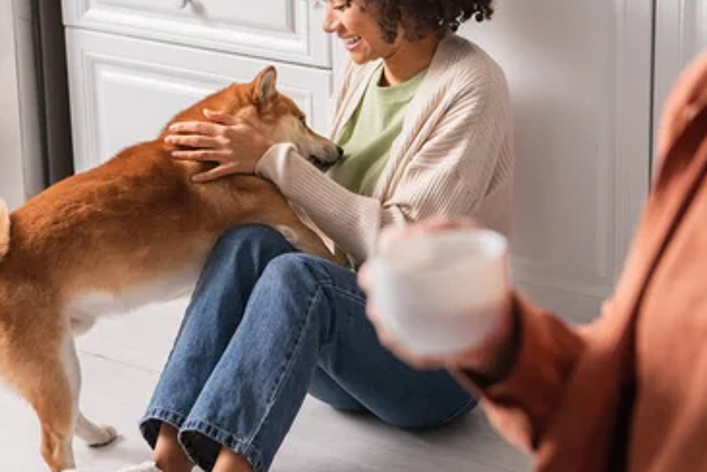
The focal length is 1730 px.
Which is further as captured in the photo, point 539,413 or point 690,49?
point 690,49

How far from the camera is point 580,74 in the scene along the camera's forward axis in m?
2.63

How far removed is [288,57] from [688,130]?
1933 mm

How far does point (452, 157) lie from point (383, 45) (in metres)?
0.19

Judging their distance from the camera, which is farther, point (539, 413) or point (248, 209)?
point (248, 209)

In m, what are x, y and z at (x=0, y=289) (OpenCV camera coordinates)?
(-0.46, 0.07, 2.25)

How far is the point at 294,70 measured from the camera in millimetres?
2909

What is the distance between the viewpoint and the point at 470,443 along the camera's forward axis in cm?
255

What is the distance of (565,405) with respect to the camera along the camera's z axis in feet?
3.41

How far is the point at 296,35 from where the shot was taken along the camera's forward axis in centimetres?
290

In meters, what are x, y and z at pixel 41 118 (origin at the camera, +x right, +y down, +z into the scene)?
(-0.59, -0.22, 3.26)

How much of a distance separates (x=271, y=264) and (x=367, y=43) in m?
0.35

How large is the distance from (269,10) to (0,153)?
673 millimetres

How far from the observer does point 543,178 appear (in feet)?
8.95

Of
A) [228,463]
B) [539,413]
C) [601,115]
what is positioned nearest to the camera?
[539,413]

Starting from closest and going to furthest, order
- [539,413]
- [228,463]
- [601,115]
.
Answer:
[539,413] < [228,463] < [601,115]

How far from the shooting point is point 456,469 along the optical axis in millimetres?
2476

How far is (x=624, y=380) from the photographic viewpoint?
40.4 inches

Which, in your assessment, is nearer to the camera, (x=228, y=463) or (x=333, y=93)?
(x=228, y=463)

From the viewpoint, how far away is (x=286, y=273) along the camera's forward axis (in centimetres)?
225

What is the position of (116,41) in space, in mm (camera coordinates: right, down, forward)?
(-428, -351, 3117)

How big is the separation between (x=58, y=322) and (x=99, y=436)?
0.33 meters

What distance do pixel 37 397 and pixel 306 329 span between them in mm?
374
